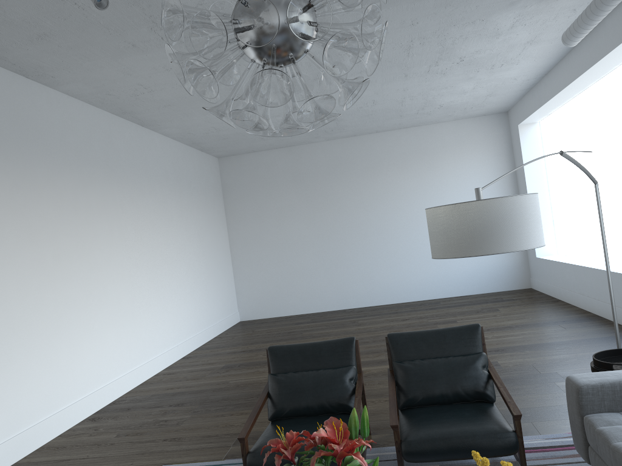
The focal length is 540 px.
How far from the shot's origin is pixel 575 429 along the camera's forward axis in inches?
106

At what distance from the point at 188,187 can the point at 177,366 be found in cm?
303

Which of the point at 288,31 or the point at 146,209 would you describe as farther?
the point at 146,209

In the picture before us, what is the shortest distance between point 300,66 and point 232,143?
383 centimetres

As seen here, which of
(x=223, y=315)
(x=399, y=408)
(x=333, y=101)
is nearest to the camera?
(x=333, y=101)

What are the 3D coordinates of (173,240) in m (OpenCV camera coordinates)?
(-2.00, 0.11, 7.82)

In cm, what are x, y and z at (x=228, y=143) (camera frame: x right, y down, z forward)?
(-141, -154, 924)

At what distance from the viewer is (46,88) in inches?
206

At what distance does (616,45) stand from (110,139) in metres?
5.51

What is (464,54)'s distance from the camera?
19.8 feet

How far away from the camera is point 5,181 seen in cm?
448

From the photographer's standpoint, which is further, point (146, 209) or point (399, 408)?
point (146, 209)

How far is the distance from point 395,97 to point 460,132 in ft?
9.24

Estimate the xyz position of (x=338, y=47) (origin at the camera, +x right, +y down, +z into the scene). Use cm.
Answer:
(6, -41, 118)

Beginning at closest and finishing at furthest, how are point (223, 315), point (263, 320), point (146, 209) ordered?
point (146, 209) → point (223, 315) → point (263, 320)

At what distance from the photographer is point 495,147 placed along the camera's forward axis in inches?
387

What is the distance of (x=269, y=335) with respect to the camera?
8.43 meters

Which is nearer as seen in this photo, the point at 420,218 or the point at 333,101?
the point at 333,101

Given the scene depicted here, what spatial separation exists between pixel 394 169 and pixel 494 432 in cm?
767

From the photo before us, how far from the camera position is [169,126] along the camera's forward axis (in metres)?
7.50

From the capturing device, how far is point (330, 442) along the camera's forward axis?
4.47ft

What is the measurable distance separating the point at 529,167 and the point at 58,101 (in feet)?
24.0

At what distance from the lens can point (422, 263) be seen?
10022 millimetres
